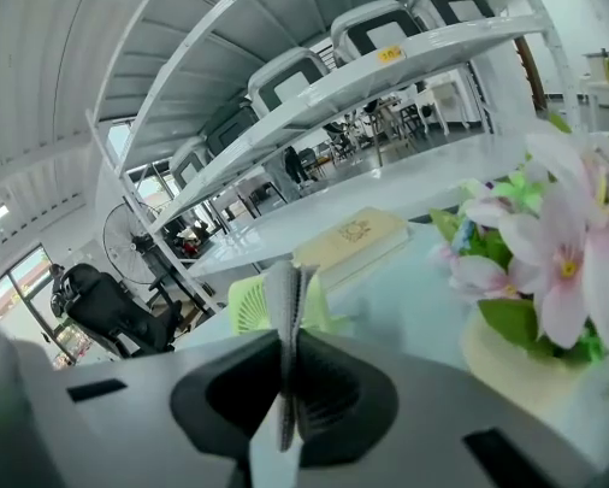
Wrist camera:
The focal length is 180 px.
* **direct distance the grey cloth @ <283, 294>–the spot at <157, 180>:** 576 cm.
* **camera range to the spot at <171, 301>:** 116 cm.
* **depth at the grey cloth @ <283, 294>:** 10 cm.
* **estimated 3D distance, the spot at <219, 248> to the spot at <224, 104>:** 97 cm.
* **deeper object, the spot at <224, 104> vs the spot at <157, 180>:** The spot at <157, 180>.
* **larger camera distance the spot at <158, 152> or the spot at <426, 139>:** The spot at <426, 139>.
